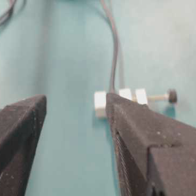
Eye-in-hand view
Looking through the camera, the block at <99, 103> is about 17.0 inches away.
The depth of pixel <188, 148> is 3.3 inches.
Comparing pixel <187, 57> and pixel <56, 132>, the more distant object is pixel <187, 57>.
The distance of pixel <67, 47> from the block at <99, 103> is about 6.2 inches.
From pixel <187, 57> to pixel <102, 83> it is 5.2 inches.
From the look of it, pixel <102, 83> is 19.0 inches from the camera.
Pixel <182, 64> sits 19.7 inches from the camera.
